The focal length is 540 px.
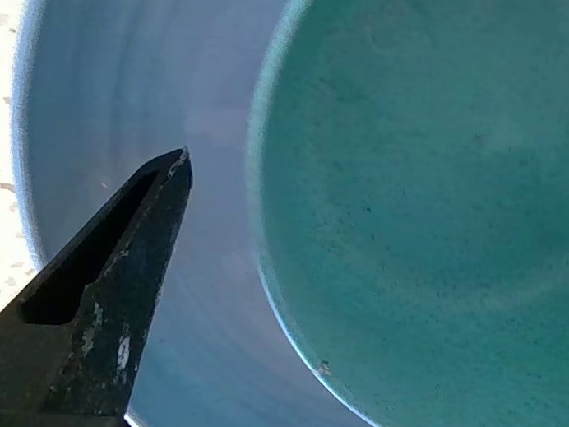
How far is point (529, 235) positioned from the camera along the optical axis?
143 mm

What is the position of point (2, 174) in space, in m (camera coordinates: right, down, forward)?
(-0.068, -0.010, 0.137)

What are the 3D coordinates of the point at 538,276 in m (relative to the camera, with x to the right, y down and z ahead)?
(0.071, 0.018, 0.143)

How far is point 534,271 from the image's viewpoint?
14.3 cm

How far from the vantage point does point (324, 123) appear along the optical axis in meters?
0.13

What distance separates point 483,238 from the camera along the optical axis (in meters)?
0.14

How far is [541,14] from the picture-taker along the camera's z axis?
128 mm

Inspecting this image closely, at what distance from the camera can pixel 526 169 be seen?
0.461 ft

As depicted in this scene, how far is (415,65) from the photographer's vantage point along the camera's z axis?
0.431ft

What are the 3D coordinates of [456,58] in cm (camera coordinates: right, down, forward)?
(4.4, -4.0, 13.2)

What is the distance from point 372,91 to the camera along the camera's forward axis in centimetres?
13.2

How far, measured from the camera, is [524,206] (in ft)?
0.47
